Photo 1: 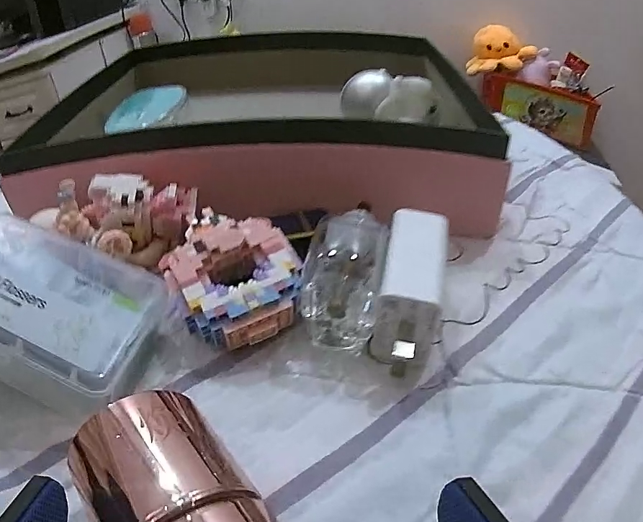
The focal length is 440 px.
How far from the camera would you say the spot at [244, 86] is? 40.2 cm
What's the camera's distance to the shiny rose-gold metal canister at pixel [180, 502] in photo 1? 8.5 cm
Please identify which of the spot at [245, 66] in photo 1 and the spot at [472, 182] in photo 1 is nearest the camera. the spot at [472, 182] in photo 1
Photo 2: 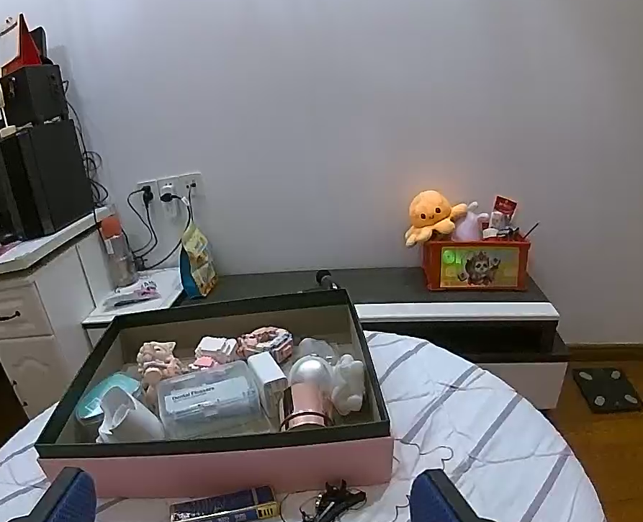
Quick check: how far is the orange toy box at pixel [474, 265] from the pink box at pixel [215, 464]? 115.6 cm
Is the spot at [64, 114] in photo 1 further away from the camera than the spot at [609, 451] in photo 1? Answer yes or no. yes
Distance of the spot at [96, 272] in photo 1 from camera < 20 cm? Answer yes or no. yes
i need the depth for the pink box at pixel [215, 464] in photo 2 28.5 cm
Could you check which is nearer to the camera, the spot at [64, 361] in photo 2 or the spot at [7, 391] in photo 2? the spot at [64, 361] in photo 2
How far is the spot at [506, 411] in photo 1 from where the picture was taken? 14.7 cm
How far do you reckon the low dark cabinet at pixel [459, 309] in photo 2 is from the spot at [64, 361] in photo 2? 118.4 cm
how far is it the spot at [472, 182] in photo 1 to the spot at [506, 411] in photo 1 11.2 cm
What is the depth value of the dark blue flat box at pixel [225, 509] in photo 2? 27.0 cm
